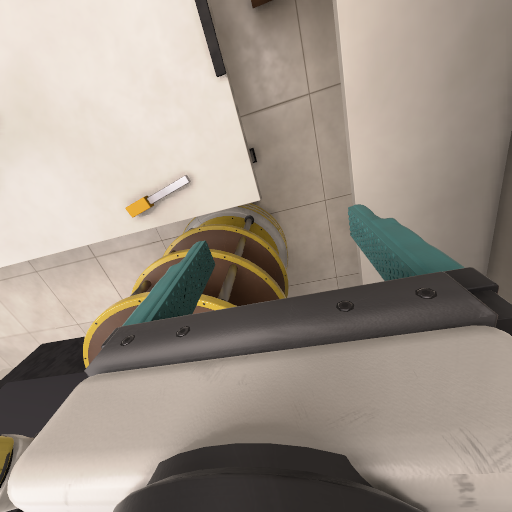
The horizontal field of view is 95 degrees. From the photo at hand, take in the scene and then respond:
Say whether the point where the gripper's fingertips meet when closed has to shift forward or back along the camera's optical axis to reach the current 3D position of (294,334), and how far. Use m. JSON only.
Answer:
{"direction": "back", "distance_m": 0.123}

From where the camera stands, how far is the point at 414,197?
0.669 metres

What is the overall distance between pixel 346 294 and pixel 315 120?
124.7 cm

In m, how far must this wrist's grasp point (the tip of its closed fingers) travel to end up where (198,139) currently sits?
0.421

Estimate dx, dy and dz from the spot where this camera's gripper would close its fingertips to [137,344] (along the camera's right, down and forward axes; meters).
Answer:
(-0.054, 0.043, -0.109)

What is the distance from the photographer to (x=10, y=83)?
48.3cm

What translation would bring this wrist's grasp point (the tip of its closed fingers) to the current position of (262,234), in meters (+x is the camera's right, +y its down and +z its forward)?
(0.017, -0.094, 0.985)

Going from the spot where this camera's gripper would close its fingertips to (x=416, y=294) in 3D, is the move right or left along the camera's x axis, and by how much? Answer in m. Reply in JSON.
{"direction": "right", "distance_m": 0.027}

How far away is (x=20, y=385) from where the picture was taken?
855mm

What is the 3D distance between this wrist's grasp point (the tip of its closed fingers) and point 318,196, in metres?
1.164

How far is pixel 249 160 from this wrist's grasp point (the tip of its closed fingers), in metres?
0.385

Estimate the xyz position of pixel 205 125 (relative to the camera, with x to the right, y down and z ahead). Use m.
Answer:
(-0.106, -0.274, 0.490)

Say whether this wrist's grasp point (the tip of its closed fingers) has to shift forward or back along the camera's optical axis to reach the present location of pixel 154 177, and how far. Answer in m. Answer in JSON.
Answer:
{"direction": "forward", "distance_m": 0.363}

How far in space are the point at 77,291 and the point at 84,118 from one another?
1613mm

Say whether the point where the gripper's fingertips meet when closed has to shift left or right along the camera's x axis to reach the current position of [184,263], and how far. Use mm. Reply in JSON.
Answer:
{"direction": "left", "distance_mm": 63}

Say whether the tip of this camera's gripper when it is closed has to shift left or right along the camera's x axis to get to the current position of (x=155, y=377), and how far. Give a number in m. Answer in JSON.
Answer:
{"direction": "left", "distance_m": 0.042}

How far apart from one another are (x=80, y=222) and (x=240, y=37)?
99.7 cm

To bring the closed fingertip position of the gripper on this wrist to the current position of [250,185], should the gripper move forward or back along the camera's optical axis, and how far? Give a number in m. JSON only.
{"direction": "forward", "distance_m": 0.354}

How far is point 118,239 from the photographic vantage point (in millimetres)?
1477

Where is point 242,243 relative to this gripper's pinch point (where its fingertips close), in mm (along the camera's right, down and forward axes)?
(-66, -32, 676)
